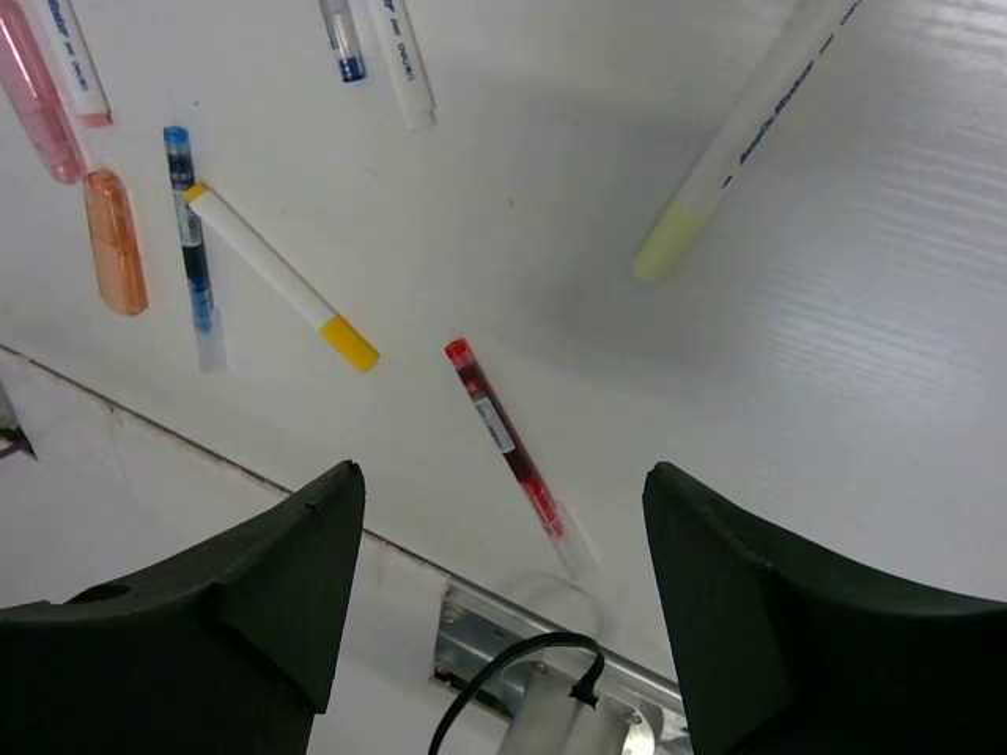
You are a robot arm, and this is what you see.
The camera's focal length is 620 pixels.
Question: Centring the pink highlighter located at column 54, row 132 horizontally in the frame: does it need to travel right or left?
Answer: right

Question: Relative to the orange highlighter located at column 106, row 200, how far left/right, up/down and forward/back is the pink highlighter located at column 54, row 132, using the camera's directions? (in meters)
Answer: left by 0.022 metres / up by 0.033 metres / back by 0.007 metres

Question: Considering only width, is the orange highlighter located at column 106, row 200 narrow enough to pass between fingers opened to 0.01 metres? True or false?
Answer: false

